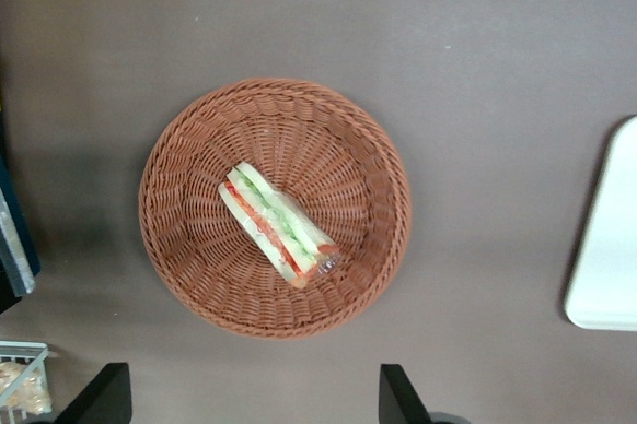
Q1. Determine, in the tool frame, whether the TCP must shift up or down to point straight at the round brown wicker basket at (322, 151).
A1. In the gripper's own frame, pointing straight at the round brown wicker basket at (322, 151) requires the gripper to move up.

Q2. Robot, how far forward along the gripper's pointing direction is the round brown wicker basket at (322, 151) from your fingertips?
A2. Only counting the approach direction, the round brown wicker basket at (322, 151) is forward of the fingertip plane by 32.8 cm.

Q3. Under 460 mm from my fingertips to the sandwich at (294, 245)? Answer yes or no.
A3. yes

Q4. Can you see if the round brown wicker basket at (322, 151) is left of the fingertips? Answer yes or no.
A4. no

